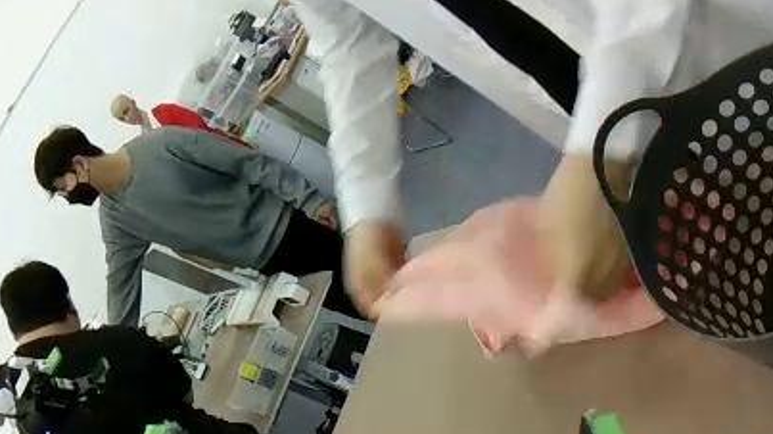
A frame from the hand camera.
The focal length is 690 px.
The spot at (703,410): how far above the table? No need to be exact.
It's 0 millimetres up.

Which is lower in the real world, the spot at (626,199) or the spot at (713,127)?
The spot at (713,127) is lower.

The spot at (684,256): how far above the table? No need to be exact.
It's 155 millimetres up.

